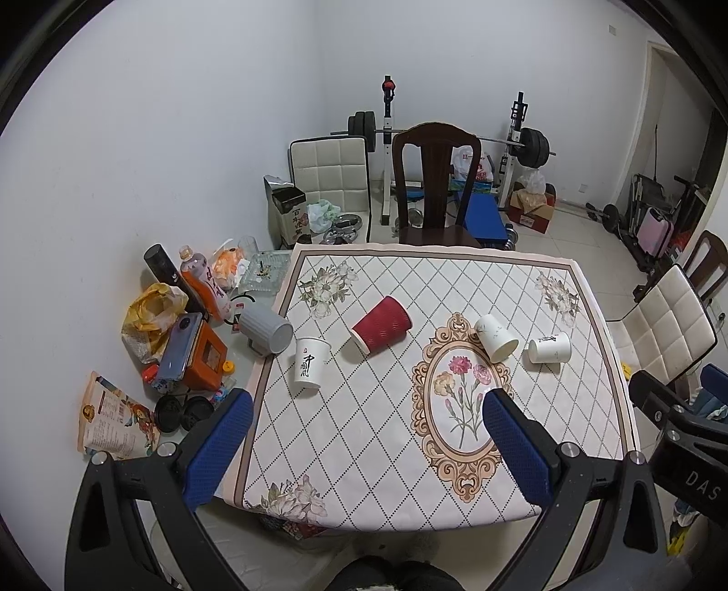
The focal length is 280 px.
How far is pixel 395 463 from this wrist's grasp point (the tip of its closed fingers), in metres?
0.38

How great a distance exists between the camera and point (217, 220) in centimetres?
75.3

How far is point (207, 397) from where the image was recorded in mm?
509

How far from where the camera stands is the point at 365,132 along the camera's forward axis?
62.52 inches

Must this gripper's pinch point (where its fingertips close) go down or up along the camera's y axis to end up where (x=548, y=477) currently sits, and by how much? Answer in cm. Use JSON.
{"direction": "down", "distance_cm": 1.8}

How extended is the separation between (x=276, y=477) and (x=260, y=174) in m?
1.05

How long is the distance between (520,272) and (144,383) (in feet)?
3.27

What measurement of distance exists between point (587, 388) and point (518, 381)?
7.55 inches

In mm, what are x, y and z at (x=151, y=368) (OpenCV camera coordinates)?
(-464, 130, 462)

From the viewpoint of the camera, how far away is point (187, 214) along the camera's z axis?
0.61 metres

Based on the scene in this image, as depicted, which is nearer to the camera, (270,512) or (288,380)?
(270,512)

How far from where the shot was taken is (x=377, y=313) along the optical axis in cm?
54.3

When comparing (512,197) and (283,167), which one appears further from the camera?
(512,197)

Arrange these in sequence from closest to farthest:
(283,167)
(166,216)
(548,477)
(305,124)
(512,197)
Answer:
(548,477)
(166,216)
(283,167)
(305,124)
(512,197)

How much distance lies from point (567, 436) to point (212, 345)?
0.76 meters

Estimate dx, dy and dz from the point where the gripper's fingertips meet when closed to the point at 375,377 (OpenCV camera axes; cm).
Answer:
(1.8, 9.9, 40.4)

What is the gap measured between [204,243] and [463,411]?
2.592 feet

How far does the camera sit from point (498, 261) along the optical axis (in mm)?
715

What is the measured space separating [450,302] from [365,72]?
189.8 cm

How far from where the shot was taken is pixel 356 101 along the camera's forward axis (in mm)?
1674

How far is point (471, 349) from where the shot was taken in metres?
0.56

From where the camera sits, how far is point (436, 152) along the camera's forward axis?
1.07 metres

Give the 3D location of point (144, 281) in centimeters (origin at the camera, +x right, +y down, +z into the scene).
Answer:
(-50.0, -6.1, 48.2)

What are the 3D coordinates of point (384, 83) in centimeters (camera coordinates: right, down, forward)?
(12.0, -150.7, 142.0)

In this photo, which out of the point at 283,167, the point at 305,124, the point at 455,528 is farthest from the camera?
the point at 305,124

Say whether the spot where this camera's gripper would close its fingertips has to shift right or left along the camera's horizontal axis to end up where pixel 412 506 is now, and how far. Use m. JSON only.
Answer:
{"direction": "right", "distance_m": 0.077}

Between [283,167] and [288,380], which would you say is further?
[283,167]
